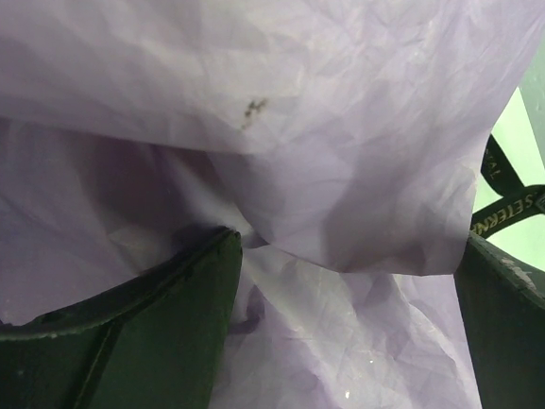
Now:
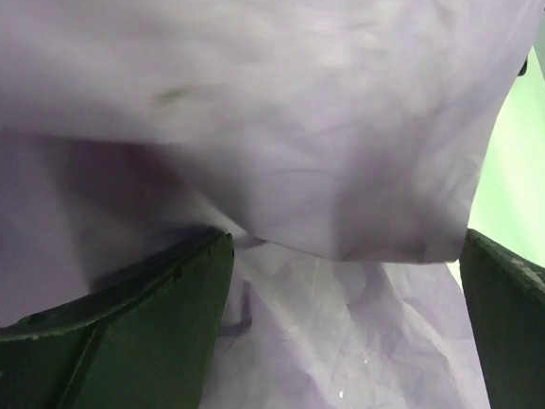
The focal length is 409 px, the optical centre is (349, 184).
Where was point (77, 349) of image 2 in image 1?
on the gripper
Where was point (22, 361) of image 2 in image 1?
on the gripper
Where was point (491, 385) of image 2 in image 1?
on the gripper
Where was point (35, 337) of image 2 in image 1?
on the gripper
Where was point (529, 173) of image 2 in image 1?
hidden
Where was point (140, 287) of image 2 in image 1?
on the gripper
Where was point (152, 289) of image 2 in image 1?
on the gripper
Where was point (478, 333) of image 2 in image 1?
on the gripper
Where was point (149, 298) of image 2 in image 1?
on the gripper
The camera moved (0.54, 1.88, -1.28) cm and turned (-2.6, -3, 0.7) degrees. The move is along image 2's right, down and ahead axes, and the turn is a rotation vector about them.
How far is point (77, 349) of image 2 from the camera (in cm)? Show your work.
Same point in image 1: it moves with the camera, so can't triangulate
Depth: about 6.4 cm
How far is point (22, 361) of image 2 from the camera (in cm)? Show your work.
Same point in image 1: it moves with the camera, so can't triangulate
Depth: about 5.3 cm
